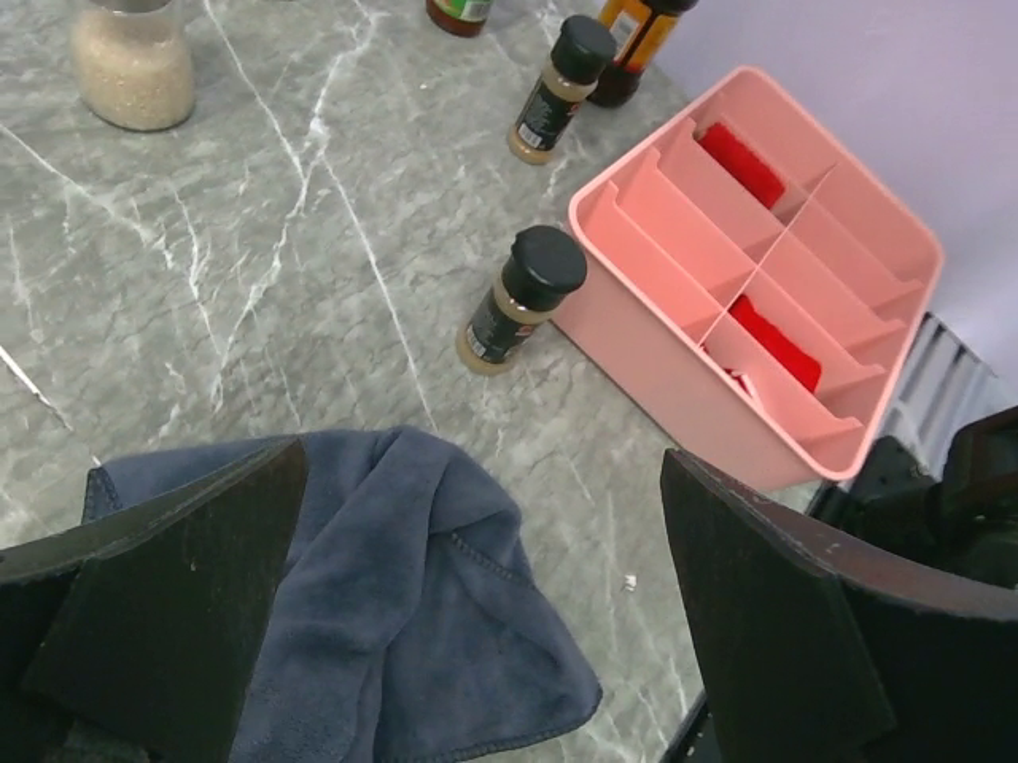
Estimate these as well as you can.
Determine whether the black-capped jar at [546, 266] is narrower than 6 cm.
A) No
B) Yes
B
Distance from the black-capped jar at [546, 266] to the grey cloth at [415, 644]?
A) 9.3 cm
B) 19.7 cm
B
